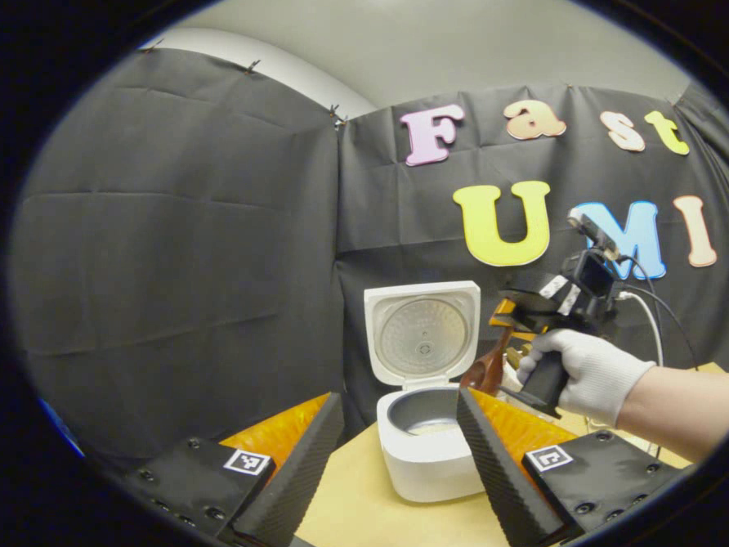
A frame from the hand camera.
Operator: Pixel 387,247 and pixel 198,197: which is further from the camera?
[1] pixel 387,247
[2] pixel 198,197
Robot: 1
Operator: Can you tell how far pixel 349,280 is from the camera?
[1] 182 cm
[2] 111 cm
Robot: 2
Operator: At what distance from the camera does pixel 319,238 appear?
[1] 72 cm
[2] 106 cm
[3] 34 cm
[4] 49 cm
Robot: 2
Operator: Pixel 466,215 vs pixel 571,417: how much deeper into the scene is the first?
[1] 72 cm
[2] 46 cm
Robot: 2
Operator: what is distance of pixel 283,106 to the camera
[1] 91 cm
[2] 186 cm
Robot: 1
